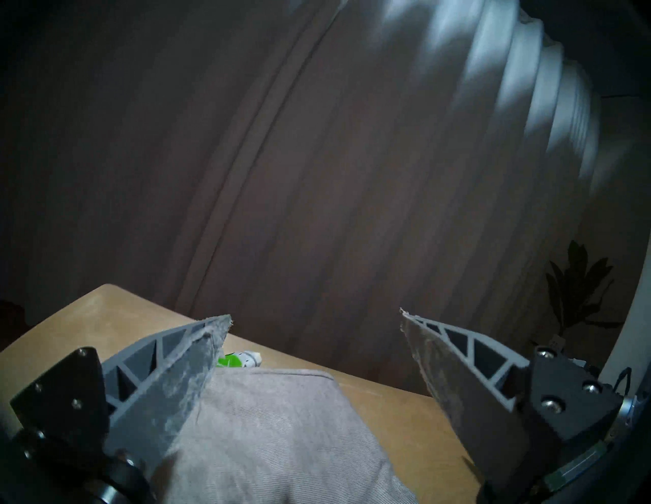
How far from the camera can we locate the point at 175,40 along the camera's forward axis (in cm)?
75.8

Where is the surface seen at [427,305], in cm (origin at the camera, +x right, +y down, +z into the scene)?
(50.4, 26.0, 113.1)

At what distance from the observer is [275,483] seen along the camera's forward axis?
161mm

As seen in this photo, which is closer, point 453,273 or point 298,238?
point 298,238

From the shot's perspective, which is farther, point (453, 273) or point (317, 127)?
point (453, 273)

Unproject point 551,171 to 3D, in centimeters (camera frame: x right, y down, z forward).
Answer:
(126.5, -43.3, 113.3)

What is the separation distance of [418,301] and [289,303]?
0.595 meters

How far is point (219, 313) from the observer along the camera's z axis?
986mm

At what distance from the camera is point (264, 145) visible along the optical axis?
2.968 ft

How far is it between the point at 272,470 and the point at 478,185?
127.8 cm

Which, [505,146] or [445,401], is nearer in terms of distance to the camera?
[445,401]

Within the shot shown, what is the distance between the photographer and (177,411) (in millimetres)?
69

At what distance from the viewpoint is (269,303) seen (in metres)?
1.019

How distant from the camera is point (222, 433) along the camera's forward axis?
0.619ft

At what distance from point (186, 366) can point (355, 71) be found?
1.141 metres

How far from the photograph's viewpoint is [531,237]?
1167mm

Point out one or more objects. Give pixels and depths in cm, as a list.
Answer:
- curtain (316, 158): 95.0 cm

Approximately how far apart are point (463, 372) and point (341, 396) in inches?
10.83
